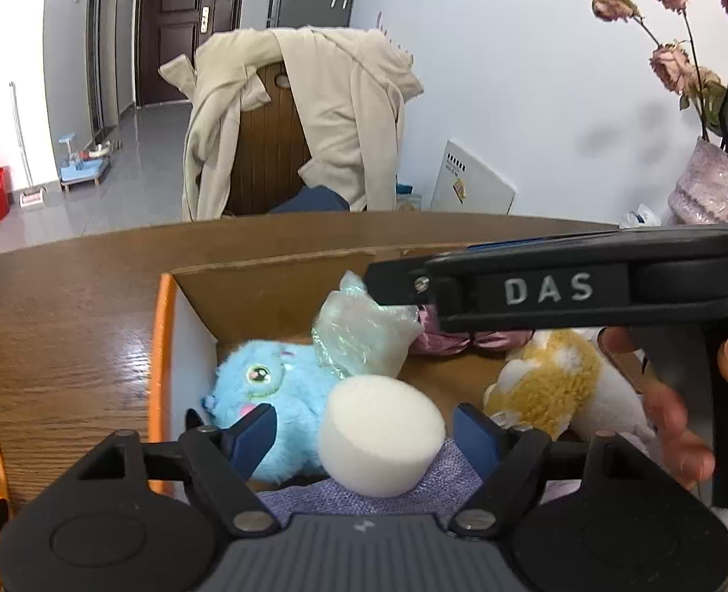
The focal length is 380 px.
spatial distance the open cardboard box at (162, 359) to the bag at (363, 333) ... 4 inches
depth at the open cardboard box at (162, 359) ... 6 inches
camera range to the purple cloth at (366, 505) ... 6 inches
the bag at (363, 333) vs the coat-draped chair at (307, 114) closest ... the bag
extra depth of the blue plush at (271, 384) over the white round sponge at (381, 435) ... 1 inch
